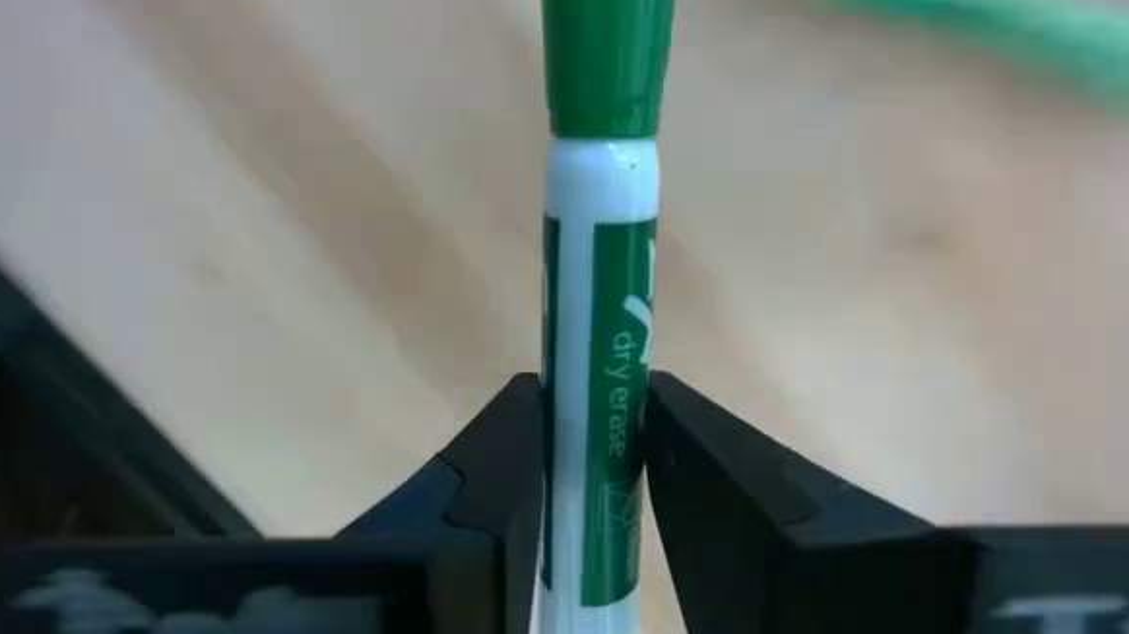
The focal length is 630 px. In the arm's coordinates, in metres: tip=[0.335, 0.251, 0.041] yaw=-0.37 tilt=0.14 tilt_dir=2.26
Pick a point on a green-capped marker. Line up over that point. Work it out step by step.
Green-capped marker: pixel (598, 262)
Going straight down, the gripper lands at: (604, 404)
Gap right in the picture ≈ -0.001 m
Gap up in the picture ≈ 0.030 m
Picture right, in the arm's axes = (cos(yaw), sin(yaw)) = (cos(-0.37), sin(-0.37)) = (0.932, -0.362)
Picture up, in the arm's axes = (-sin(yaw), cos(yaw)) = (0.362, 0.932)
Move = gap right × picture right + gap up × picture up = -0.001 × (0.932, -0.362) + 0.030 × (0.362, 0.932) = (0.010, 0.028) m
Goal = tip + move = (0.335, 0.251) + (0.010, 0.028) = (0.345, 0.279) m
Length of the move = √(0.010² + 0.028²) = 0.030 m
Lined up already (within 0.02 m)? 0.030 ≥ 0.02, so no
